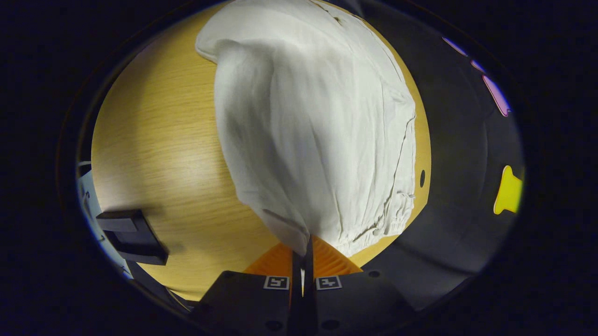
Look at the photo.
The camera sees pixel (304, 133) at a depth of 128 millimetres.
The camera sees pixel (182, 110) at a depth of 81 millimetres.
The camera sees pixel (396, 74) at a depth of 233 millimetres.
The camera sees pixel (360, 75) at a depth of 162 millimetres.
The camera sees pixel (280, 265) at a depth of 79 millimetres.
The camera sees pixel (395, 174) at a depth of 216 millimetres.
